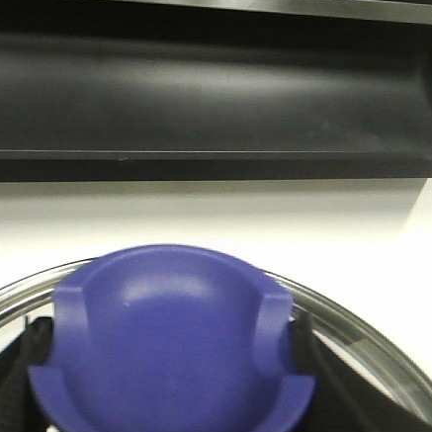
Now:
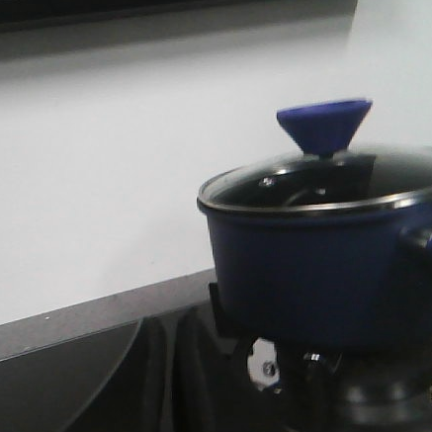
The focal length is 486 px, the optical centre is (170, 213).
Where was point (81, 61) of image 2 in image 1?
[84, 211]
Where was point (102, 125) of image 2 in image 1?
hidden
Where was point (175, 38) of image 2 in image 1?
[205, 199]
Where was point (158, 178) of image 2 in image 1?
hidden
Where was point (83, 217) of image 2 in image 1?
hidden
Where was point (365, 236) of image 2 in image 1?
out of view
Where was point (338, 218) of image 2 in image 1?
out of view
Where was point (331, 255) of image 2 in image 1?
out of view
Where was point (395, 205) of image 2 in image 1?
out of view
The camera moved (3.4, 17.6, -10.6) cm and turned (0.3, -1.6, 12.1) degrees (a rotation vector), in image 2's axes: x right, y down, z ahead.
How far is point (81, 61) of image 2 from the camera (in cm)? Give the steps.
Match in image 1: (84, 211)
Lens distortion: small
Without the rotation = (84, 211) rotated by (-0.3, 1.6, -12.1) degrees = (100, 230)
Parallax in y = 230 − 61 = 169 px
Pixels from centre = 230 − 213 = 17 px
Depth = (focal length × move down − pixels from centre × move ahead) / parallax = (486 × 17.6 − 17 × (-10.6)) / 169 = (8553.6 − (-180.2)) / 169 = 8733.8 / 169 = 51.7 cm
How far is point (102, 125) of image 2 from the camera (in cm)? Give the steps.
Match in image 1: hidden, so can't triangulate
Depth ≈ 53.4 cm
